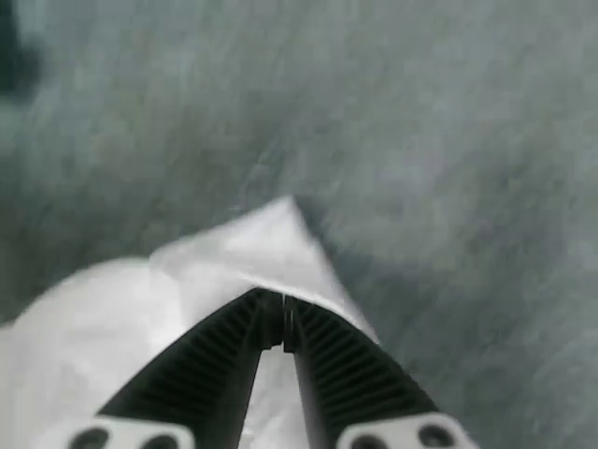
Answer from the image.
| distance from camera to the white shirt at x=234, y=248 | 144 millimetres. |
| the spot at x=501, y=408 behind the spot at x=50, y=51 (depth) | 26 millimetres. |
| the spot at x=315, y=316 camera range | 116 millimetres. |
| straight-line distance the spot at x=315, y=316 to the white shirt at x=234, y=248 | 43 millimetres. |
